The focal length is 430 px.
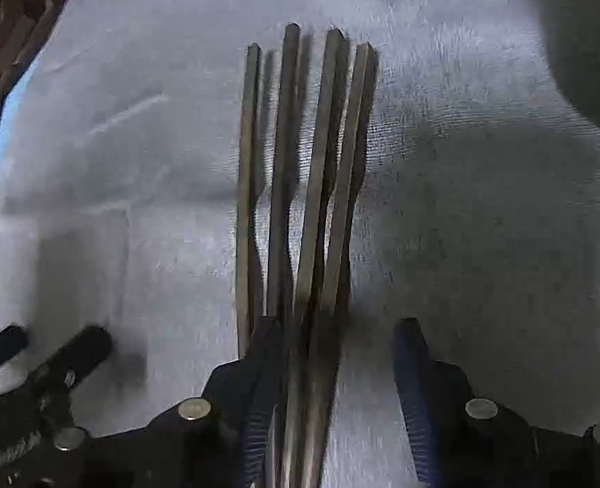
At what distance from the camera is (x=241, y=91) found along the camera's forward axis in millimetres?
210

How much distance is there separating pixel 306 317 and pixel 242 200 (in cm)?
6.0

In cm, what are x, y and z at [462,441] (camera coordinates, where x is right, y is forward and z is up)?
(3.1, 7.4, -4.0)

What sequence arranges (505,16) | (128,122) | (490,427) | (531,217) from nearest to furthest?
(490,427) → (531,217) → (505,16) → (128,122)

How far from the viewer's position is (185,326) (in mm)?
187

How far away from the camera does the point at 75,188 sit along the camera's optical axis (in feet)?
0.863

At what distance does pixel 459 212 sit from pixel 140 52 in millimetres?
255

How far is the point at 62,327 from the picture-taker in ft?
0.765

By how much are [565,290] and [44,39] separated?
0.579m

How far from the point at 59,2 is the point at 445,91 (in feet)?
1.750

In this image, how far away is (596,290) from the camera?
11.3 centimetres

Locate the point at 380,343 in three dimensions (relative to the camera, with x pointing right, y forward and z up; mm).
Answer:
(28, 144, -35)

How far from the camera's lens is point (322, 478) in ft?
0.462

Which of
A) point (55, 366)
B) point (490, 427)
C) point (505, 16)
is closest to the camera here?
point (490, 427)

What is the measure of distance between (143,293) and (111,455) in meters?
0.137

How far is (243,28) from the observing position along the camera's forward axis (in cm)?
22.7

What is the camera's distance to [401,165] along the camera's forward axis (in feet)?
0.515

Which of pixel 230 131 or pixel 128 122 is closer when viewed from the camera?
pixel 230 131

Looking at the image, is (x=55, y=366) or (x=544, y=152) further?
(x=55, y=366)

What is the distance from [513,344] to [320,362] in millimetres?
68

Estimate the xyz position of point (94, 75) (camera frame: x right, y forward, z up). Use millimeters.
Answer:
(-172, 301, 134)

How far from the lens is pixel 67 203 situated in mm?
263

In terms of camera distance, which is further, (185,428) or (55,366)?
(55,366)
